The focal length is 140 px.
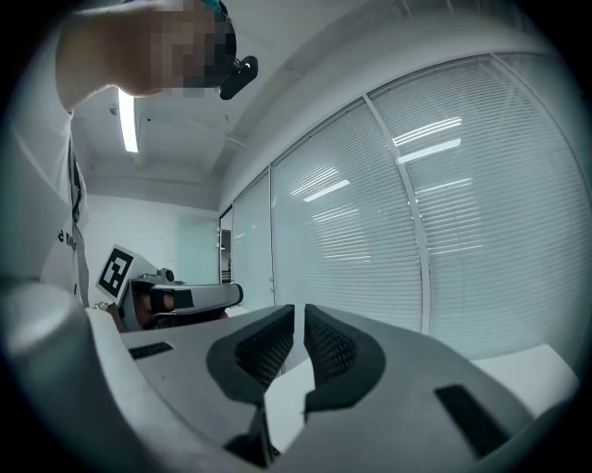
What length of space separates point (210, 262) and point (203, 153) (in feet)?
7.235

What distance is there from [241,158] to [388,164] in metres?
2.233

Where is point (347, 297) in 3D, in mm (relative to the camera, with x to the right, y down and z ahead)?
(275, 347, 713)

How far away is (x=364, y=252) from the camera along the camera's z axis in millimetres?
677

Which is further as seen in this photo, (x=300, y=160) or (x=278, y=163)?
(x=278, y=163)

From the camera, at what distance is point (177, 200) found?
2277mm

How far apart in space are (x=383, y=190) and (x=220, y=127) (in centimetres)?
240.3

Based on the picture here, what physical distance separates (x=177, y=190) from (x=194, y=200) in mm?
432

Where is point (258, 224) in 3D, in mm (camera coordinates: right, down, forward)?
(-416, -113, 1451)

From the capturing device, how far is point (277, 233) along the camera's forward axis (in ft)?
3.970

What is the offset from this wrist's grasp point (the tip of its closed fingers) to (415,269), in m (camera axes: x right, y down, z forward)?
(0.525, 0.095, 0.391)

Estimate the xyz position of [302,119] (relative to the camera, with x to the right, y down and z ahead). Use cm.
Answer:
(4.0, -109.2, 109.2)

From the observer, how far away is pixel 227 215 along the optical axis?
262.0 cm

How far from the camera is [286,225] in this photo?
3.712 feet

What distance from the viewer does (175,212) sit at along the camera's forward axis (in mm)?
2228

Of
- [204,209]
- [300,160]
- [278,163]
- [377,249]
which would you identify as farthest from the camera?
[204,209]

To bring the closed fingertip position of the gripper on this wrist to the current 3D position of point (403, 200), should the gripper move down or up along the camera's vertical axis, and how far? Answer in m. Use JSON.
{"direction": "up", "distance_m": 0.216}

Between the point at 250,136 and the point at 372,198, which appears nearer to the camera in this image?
the point at 372,198

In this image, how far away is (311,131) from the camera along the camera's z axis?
1003 millimetres

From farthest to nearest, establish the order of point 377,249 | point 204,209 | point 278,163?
1. point 204,209
2. point 278,163
3. point 377,249

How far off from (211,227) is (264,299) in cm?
217.2

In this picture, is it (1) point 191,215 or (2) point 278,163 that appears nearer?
(2) point 278,163

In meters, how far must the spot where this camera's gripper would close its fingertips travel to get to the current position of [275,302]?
1.177

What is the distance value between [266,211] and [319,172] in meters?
0.650

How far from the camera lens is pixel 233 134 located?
1999 mm

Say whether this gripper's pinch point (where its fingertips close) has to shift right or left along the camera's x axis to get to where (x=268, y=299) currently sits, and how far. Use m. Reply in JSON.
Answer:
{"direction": "left", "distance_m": 0.258}

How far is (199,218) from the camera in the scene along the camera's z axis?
8.265 feet
